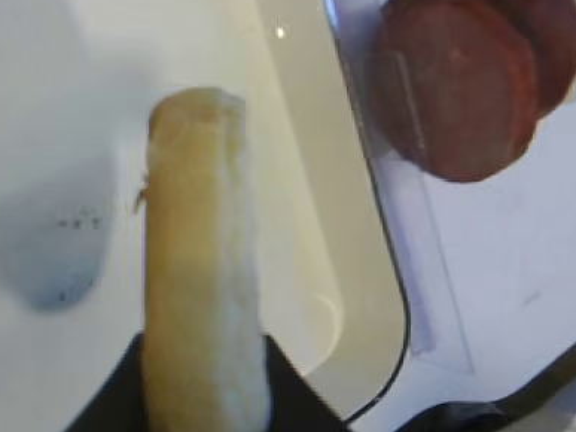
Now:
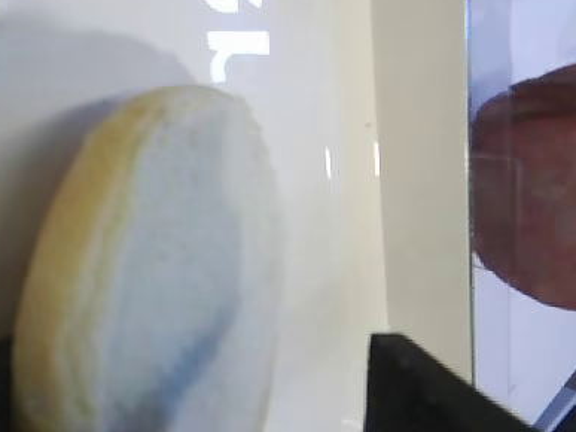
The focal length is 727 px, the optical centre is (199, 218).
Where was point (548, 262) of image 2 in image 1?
[440, 141]
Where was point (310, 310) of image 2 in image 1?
hidden
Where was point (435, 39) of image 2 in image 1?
out of view
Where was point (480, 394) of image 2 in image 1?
on the gripper
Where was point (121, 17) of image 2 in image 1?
out of view
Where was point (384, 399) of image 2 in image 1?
on the gripper
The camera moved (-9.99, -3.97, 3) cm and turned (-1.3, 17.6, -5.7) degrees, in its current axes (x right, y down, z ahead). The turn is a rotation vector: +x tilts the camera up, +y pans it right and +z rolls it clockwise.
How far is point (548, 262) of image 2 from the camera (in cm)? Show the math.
Match in image 1: (440, 141)
Lens distortion: small
Without the rotation = (440, 141) rotated by (1.3, -17.6, 5.7) degrees = (216, 141)
Shift in x = 216 - 548 = -332 px
Pixels from centre = 216 - 199 = 17 px
Depth = (focal length · move right - pixels from centre · move ahead) / shift = (727 · (-9.99) - 17 · 3) / (-332) = (-7262.73 - 51) / (-332) = -7313.73 / (-332) = 22.0 cm
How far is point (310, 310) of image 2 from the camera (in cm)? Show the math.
Match in image 1: hidden, so can't triangulate
Depth by eye ≈ 20.4 cm
